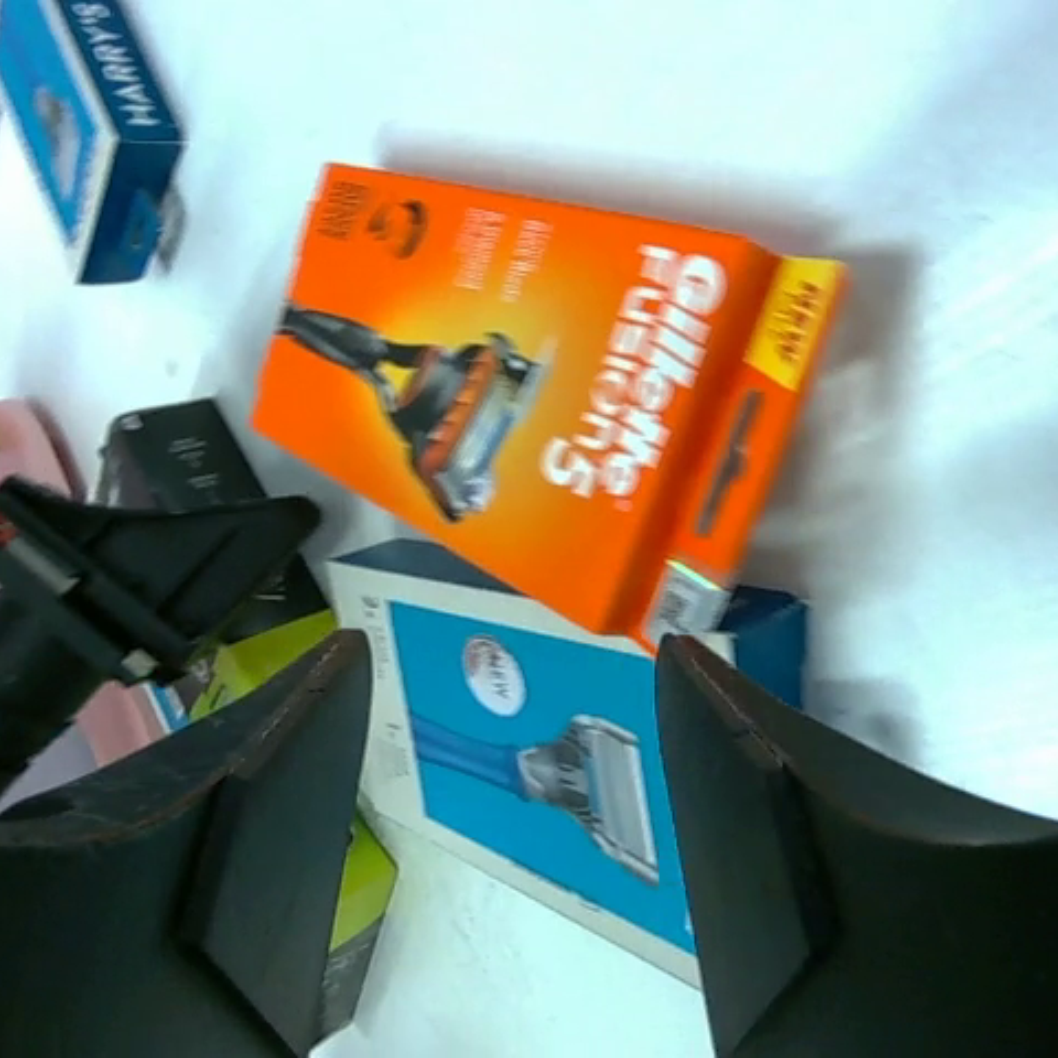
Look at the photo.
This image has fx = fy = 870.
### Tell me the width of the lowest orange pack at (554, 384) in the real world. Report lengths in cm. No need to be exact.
roughly 10 cm

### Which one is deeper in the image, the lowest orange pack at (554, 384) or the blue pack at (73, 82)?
the blue pack

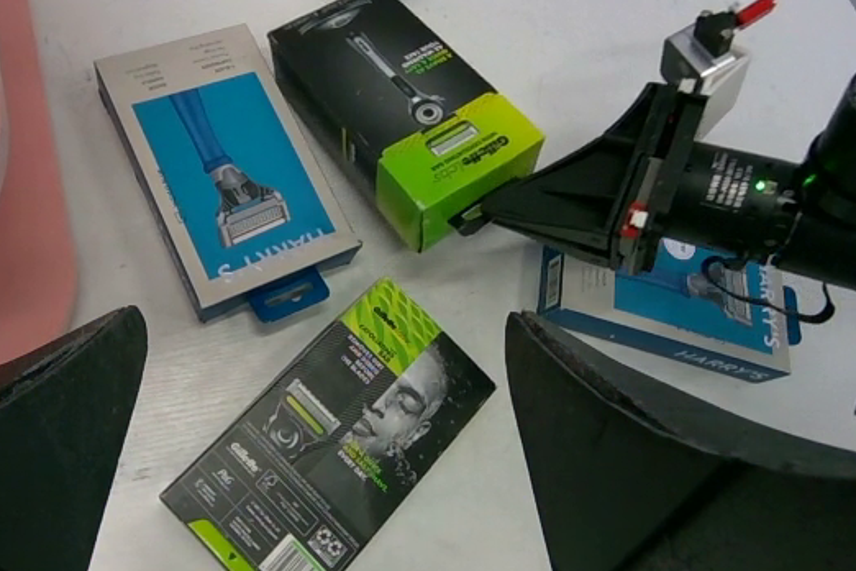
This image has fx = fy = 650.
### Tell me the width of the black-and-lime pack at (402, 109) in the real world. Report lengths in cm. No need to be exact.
roughly 11 cm

